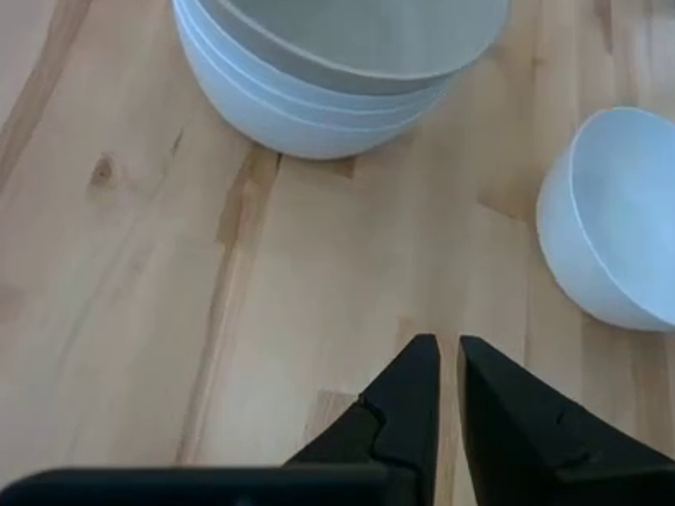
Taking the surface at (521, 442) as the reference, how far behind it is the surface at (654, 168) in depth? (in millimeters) about 317 millimeters
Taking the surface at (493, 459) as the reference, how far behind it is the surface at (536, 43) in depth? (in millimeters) about 358 millimeters
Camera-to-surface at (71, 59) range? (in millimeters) about 301 millimeters
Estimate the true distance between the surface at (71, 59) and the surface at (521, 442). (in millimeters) about 315 millimeters
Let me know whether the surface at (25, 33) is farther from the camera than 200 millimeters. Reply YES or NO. YES
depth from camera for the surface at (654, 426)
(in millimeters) about 335 millimeters
